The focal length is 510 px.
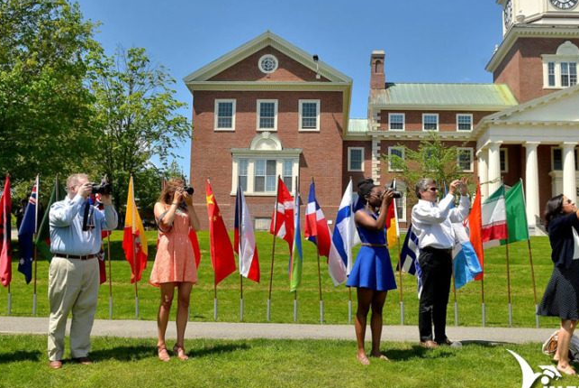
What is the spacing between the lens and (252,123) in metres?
33.8

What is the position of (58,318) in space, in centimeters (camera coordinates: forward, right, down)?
(582, -268, 143)

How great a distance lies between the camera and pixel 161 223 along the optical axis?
6.15 metres

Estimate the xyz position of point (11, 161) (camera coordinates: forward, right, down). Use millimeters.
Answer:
(20657, -11410, -1349)

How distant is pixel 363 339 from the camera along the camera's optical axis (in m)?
6.00

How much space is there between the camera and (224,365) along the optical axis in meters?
5.85

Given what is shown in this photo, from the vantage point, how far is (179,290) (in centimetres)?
622

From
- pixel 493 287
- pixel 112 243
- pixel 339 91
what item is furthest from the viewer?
pixel 339 91

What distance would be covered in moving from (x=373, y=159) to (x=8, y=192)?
33.8 m

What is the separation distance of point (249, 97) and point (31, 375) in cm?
2966

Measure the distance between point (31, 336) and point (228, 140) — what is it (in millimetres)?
26790

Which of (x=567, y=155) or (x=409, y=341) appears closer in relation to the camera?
(x=409, y=341)

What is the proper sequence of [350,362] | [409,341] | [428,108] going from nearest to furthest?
[350,362], [409,341], [428,108]

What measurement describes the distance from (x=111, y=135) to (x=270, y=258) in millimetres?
17943

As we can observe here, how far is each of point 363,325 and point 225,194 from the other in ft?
91.2

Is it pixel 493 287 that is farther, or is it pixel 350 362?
pixel 493 287

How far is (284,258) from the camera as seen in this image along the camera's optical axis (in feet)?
64.1

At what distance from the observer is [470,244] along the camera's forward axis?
8.14 meters

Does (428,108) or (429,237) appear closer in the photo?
(429,237)

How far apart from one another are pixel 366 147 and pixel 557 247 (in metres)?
36.6

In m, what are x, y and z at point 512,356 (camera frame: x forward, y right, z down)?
(6.41, 2.81, 2.05)

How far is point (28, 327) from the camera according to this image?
8.57m

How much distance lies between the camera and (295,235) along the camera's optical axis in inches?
386
